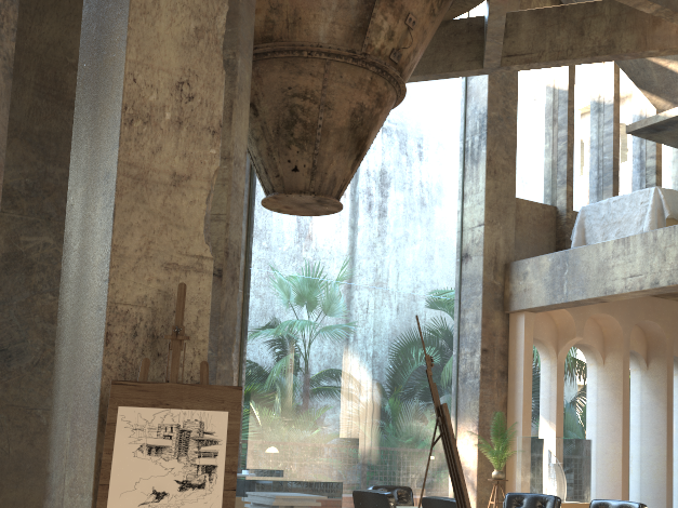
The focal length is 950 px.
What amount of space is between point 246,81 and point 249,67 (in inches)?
6.0

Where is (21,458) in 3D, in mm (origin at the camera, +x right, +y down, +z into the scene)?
(-2918, 1879, 8599)

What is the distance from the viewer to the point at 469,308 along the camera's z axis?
535 inches

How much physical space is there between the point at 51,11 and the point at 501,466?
7751mm

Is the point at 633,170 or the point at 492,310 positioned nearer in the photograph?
the point at 492,310

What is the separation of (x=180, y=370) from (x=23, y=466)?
154 inches

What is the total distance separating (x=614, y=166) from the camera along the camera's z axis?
49.2 ft

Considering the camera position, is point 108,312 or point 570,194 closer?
point 108,312

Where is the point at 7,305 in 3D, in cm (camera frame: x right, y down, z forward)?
(-300, 47, 860)

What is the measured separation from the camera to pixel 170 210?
221 inches

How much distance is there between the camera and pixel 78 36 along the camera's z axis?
922 centimetres

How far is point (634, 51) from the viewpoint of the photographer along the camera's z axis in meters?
10.6

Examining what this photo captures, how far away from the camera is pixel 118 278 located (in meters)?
5.38

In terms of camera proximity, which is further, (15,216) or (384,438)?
(384,438)

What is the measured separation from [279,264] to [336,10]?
150ft

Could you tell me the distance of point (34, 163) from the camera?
8.80m

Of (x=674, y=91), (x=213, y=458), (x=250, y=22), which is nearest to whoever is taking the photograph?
(x=213, y=458)

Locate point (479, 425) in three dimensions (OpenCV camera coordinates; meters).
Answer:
(1.95, 2.38, 13.02)

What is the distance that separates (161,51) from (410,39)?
4186mm

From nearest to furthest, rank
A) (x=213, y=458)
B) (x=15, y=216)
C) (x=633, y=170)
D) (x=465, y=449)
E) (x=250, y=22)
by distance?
1. (x=213, y=458)
2. (x=250, y=22)
3. (x=15, y=216)
4. (x=465, y=449)
5. (x=633, y=170)

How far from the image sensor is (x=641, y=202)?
12.5 metres

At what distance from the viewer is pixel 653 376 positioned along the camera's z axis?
14841mm

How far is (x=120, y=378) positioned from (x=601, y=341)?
10662 millimetres
